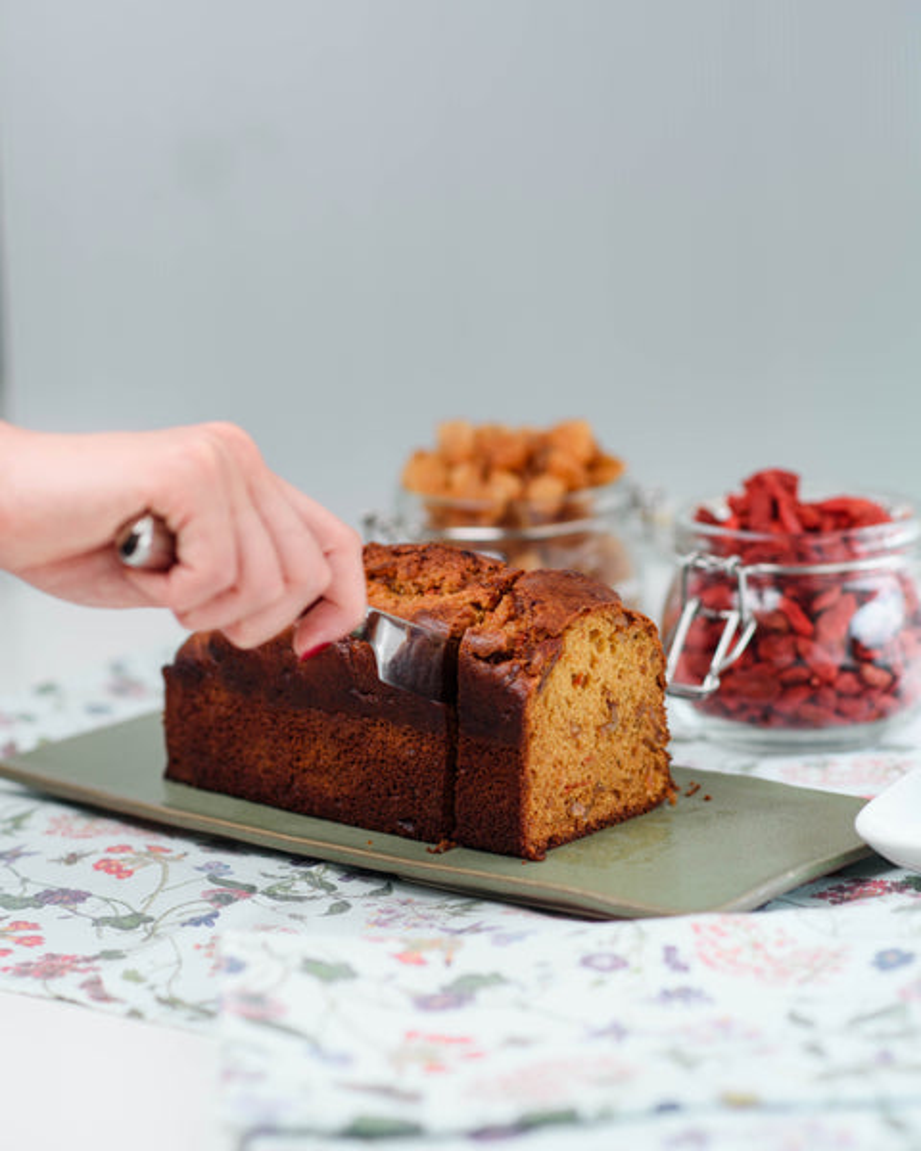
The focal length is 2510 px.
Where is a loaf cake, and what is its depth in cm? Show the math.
Location: (465, 751)
Opposite edges: (165, 724), (661, 704)
Size in pixels = √((661 - 165)² + (724 - 704)²) = 496 px
Physical size ≈ 16.8 cm
Distance from the camera = focal length · physical size / size in pixels = 2510 · 16.8 / 496 = 85.0 cm
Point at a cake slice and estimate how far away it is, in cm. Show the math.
Location: (559, 716)
Opposite edges: (528, 858), (586, 578)
Size in pixels = √((586 - 528)² + (858 - 578)²) = 286 px
Physical size ≈ 9.5 cm
Distance from the camera = focal length · physical size / size in pixels = 2510 · 9.5 / 286 = 83.4 cm
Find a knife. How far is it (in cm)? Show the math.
Location: (380, 628)
Opposite edges: (119, 532), (449, 674)
Size in pixels = √((449 - 119)² + (674 - 532)²) = 359 px
Physical size ≈ 12.0 cm
Distance from the camera = focal length · physical size / size in pixels = 2510 · 12.0 / 359 = 83.9 cm
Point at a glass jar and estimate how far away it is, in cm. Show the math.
Location: (534, 530)
Opposite edges: (365, 518), (641, 538)
Size in pixels = √((641 - 365)² + (538 - 518)²) = 277 px
Physical size ≈ 12.0 cm
Distance from the camera = focal length · physical size / size in pixels = 2510 · 12.0 / 277 = 108.7 cm
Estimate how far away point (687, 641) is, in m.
0.963
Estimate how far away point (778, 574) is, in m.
0.947
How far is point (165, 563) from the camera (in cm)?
72.5
